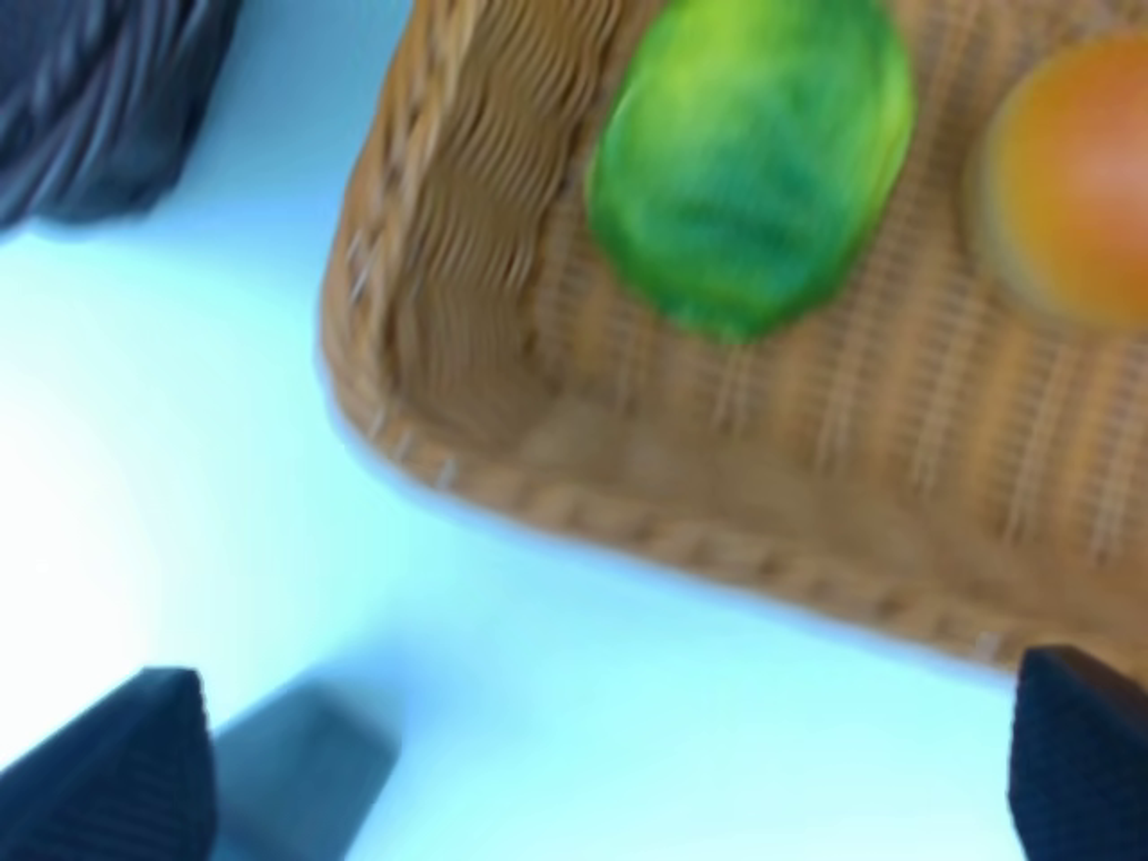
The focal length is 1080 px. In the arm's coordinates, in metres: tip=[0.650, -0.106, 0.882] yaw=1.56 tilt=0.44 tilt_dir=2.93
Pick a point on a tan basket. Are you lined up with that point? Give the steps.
Tan basket: at (919, 467)
Going straight down, the gripper lands at: (534, 580)
Offset right in the image ~ 0.094 m
Offset up in the image ~ 0.028 m
Image right, in the arm's axes = (cos(yaw), sin(yaw)) = (cos(1.56), sin(1.56)) = (0.011, 1.000)
Image up, in the arm's axes = (-sin(yaw), cos(yaw)) = (-1.000, 0.011)
Move = offset right * image right + offset up * image up = 0.094 * (0.011, 1.000) + 0.028 * (-1.000, 0.011) = (-0.027, 0.094) m
Target = tip + move = (0.650, -0.106) + (-0.027, 0.094) = (0.623, -0.012) m
Length of the move = sqrt((-0.027)**2 + 0.094**2) = 0.098 m
Lined up (within 0.02 m)? 0.098 >= 0.02, so no
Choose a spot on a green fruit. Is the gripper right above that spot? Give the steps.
Green fruit: at (747, 162)
Going straight down, the gripper lands at: (534, 580)
Offset right in the image ~ 0.040 m
Offset up in the image ~ 0.089 m
Image right, in the arm's axes = (cos(yaw), sin(yaw)) = (cos(1.56), sin(1.56)) = (0.011, 1.000)
Image up, in the arm's axes = (-sin(yaw), cos(yaw)) = (-1.000, 0.011)
Move = offset right * image right + offset up * image up = 0.040 * (0.011, 1.000) + 0.089 * (-1.000, 0.011) = (-0.089, 0.041) m
Target = tip + move = (0.650, -0.106) + (-0.089, 0.041) = (0.561, -0.065) m
Length of the move = sqrt((-0.089)**2 + 0.041**2) = 0.098 m
Lined up (within 0.02 m)? 0.098 >= 0.02, so no
